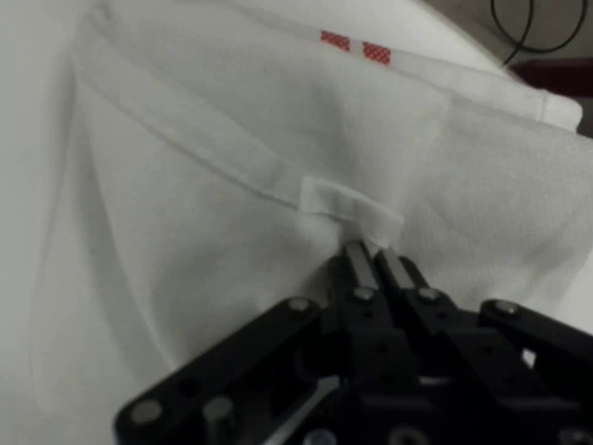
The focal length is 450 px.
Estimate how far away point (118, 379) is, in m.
0.179
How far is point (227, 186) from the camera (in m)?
0.157
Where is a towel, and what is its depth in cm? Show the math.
Pixel: (280, 139)
Opposite edges: (58, 203), (572, 278)
Apparent span = √((572 − 58)² + (278 − 203)²) = 519 px
Physical span ≈ 18.9 cm
Distance from the camera = focal length × physical span / apparent span = 450 × 18.9 / 519 = 16.4 cm
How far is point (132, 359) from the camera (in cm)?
17.8
